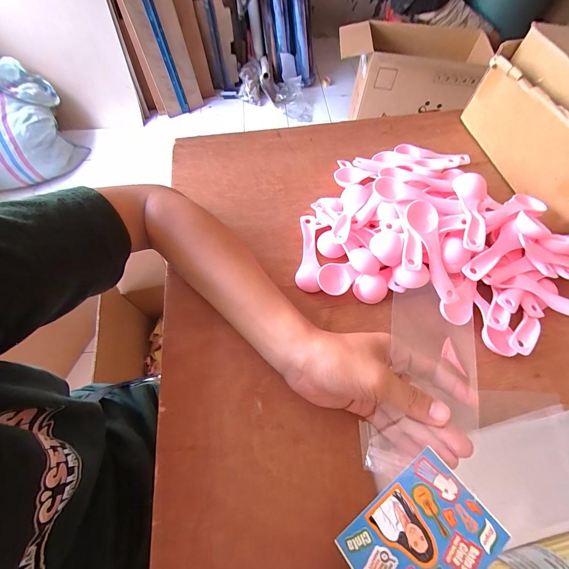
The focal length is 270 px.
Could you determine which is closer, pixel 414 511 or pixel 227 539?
pixel 414 511

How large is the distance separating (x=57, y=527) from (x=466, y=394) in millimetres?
386

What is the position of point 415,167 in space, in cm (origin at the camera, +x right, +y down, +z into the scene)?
(17.1, -15.2, 35.5)

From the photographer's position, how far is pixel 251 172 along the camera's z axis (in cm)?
40.9

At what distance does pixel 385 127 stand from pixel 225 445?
1.684ft

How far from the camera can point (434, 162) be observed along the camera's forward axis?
1.230 ft

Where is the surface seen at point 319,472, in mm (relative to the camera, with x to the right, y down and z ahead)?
(30, 161, 234)

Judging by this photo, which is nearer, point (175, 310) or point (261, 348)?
point (261, 348)

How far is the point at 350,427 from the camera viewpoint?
0.811 feet

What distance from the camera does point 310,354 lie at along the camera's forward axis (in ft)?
0.691

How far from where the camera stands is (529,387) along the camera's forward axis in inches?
10.36

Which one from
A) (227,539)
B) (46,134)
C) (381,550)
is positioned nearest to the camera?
(381,550)

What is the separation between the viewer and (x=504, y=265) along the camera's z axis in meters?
0.303

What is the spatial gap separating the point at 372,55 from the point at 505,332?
1.914m

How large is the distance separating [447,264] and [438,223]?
46mm

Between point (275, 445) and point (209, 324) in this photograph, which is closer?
point (275, 445)

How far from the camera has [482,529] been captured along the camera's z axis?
168 mm

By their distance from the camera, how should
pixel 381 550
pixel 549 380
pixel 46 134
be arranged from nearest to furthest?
pixel 381 550 → pixel 549 380 → pixel 46 134

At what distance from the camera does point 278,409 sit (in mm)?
258

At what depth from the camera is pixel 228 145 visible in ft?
1.434

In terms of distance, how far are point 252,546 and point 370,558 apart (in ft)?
0.308

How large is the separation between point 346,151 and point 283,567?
49.2cm

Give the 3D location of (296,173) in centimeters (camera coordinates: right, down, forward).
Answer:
(1.9, -16.6, 40.9)
